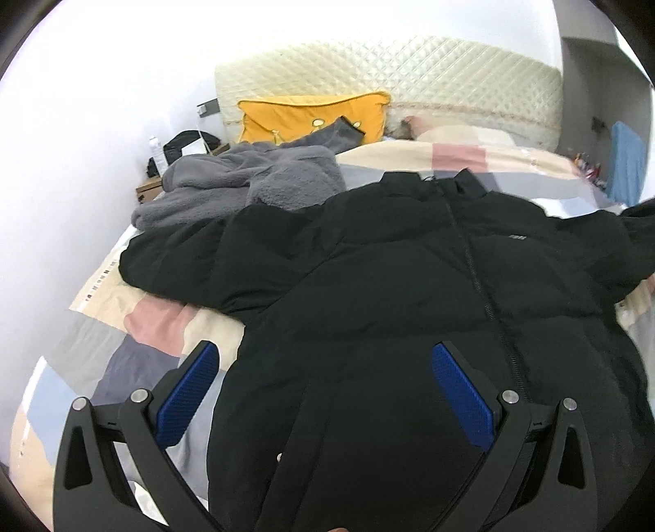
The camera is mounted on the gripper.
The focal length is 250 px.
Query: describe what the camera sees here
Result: A black puffer jacket is laid out on a bed with a colour-block cover, with a grey fleecy item and a yellow pillow behind it and two gripper jaws in the foreground.
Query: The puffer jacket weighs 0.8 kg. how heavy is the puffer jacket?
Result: 0.8 kg
Query: Tell me how much more distant the surface at (234, 184) is than the surface at (209, 469). Round it.
Result: 40 cm.
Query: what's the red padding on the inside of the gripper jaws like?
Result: The padding is blue, not red, and looks ridged
Query: How far is the surface at (503, 138) away from the surface at (372, 361)? Round it.
Result: 94 cm.
Query: which is deeper the quilted headboard located at (409, 78) or the surface at (375, 228)
Result: The quilted headboard located at (409, 78).
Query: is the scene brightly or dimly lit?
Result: Brightly lit
